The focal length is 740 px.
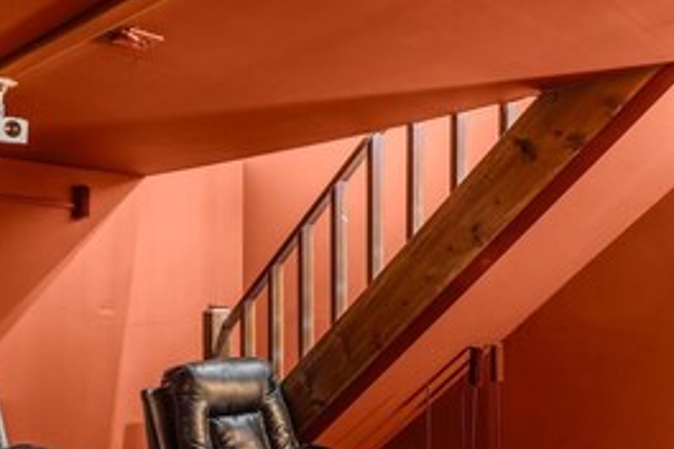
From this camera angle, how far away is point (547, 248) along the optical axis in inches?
133

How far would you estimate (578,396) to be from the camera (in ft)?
12.6

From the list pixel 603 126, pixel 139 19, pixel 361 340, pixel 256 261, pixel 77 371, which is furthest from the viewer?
pixel 256 261

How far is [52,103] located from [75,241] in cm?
161

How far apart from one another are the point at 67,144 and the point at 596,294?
9.08ft

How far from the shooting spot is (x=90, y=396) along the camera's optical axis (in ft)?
14.3

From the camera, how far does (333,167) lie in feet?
17.6

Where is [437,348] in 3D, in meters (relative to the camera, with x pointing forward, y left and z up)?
(3.75, -0.50, -0.64)

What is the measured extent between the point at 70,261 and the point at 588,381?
2987mm

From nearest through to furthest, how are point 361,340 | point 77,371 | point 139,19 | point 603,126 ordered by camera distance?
point 139,19 → point 603,126 → point 361,340 → point 77,371

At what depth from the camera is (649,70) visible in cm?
272

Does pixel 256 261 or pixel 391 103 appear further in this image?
pixel 256 261

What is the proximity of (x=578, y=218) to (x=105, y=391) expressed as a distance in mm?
2935

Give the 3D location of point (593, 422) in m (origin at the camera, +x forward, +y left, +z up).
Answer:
(3.76, -1.28, -1.02)

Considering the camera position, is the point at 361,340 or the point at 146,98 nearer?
the point at 146,98

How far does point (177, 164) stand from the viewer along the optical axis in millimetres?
4367

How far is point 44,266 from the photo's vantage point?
4196 mm

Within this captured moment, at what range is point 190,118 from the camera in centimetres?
318

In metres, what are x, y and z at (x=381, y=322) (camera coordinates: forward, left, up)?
(3.52, -0.20, -0.48)

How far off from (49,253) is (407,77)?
2.57m

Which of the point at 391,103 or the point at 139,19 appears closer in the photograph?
the point at 139,19

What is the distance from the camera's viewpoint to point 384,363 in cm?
356

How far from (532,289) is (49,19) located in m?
2.56
